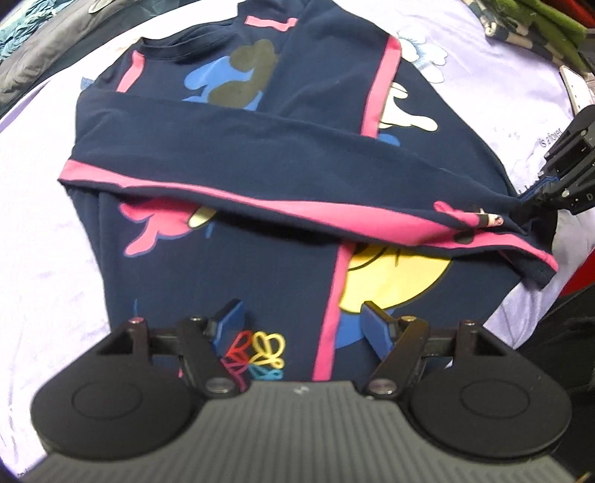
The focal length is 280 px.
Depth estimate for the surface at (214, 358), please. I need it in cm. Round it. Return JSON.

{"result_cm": 7}

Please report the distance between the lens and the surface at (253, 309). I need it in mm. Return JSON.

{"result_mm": 171}

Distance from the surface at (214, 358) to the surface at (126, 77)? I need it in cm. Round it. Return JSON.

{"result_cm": 37}

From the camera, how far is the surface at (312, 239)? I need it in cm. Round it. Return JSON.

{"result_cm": 19}

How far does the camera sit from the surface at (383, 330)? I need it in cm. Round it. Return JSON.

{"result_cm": 11}

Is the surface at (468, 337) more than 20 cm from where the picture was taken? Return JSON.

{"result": false}

